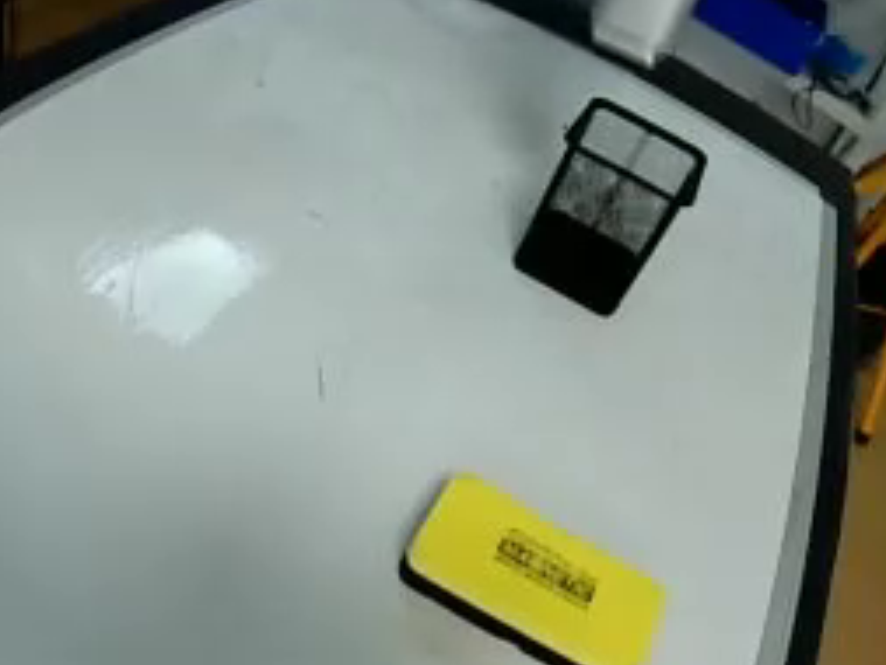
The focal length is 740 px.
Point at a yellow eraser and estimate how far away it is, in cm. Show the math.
Position in the image: (516, 575)
Endpoints: (423, 519), (650, 652)
Size in pixels = sqrt((650 - 423)^2 + (652 - 519)^2) = 263 px
Physical size: about 11.2 cm
Depth = focal length * physical size / size in pixels = 740 * 11.2 / 263 = 31.5 cm
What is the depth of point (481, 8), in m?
0.687
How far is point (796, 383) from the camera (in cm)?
46.9
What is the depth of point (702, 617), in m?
0.340
